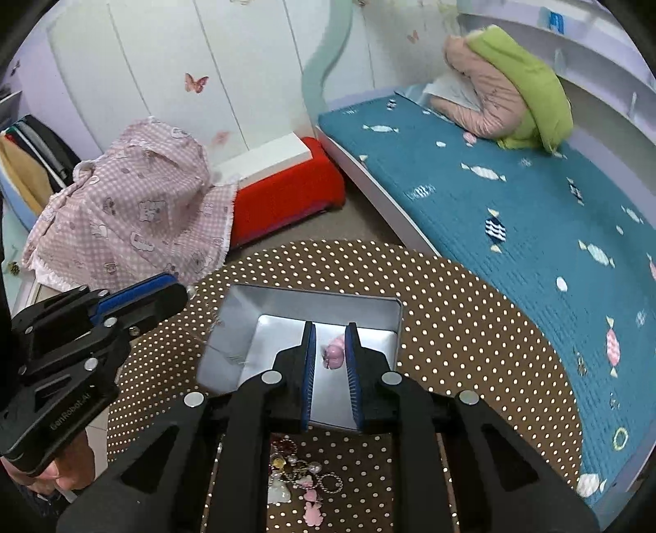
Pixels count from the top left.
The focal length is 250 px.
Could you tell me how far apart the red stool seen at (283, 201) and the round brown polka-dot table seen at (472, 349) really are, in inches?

43.2 in

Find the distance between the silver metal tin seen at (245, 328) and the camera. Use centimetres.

22.8 cm

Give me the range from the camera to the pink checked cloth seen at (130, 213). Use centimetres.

59.1 cm

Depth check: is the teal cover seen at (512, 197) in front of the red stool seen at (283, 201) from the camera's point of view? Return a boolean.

true

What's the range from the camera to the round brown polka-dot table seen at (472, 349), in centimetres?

19.3 cm

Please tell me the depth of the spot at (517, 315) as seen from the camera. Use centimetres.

19.7 cm

